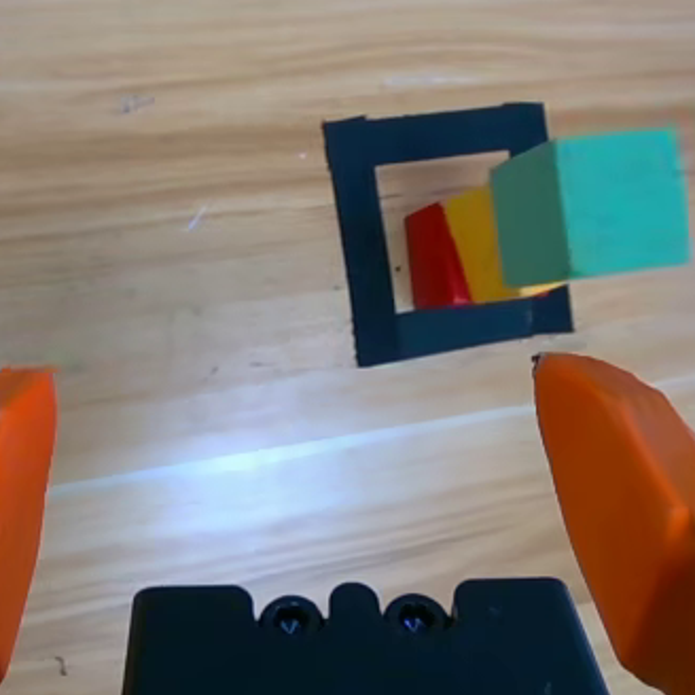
If you trim the photo inward from its left edge, which gets cut off first, the matte yellow cube near column 471, row 217 or the green cube near column 590, row 206?
the matte yellow cube
To make space for a caption beside the matte yellow cube near column 471, row 217, away from the green cube near column 590, row 206, should the image be padded on the left or right edge?
left
